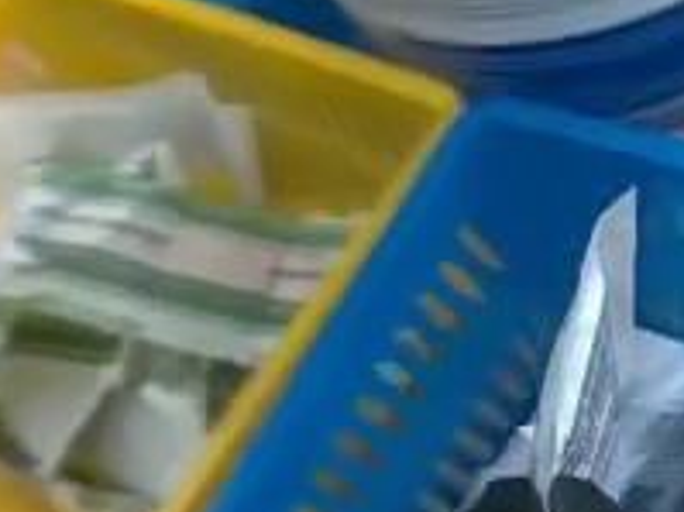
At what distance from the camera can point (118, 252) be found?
0.237 m

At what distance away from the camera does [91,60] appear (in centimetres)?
30.2

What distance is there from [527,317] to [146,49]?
120 mm

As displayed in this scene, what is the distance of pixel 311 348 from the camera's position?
185mm

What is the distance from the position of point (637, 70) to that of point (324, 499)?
8.9 cm

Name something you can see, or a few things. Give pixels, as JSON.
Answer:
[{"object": "white packet", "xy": [606, 414]}]

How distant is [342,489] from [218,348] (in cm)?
5.6

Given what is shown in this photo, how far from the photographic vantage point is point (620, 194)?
18.2 centimetres

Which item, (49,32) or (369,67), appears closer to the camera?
(369,67)

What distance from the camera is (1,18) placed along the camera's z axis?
0.292 metres

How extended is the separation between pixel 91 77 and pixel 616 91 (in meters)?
0.167

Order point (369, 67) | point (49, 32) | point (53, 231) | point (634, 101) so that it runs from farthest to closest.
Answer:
point (49, 32) → point (53, 231) → point (369, 67) → point (634, 101)

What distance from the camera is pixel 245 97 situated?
0.841ft

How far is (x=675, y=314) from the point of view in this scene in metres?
0.202

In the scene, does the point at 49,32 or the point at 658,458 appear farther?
the point at 49,32

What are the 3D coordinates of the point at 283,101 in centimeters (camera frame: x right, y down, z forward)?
(-1.2, -3.3, 24.6)

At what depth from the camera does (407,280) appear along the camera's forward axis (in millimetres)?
191

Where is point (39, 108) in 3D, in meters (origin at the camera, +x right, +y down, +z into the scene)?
(-0.071, -0.034, 0.273)
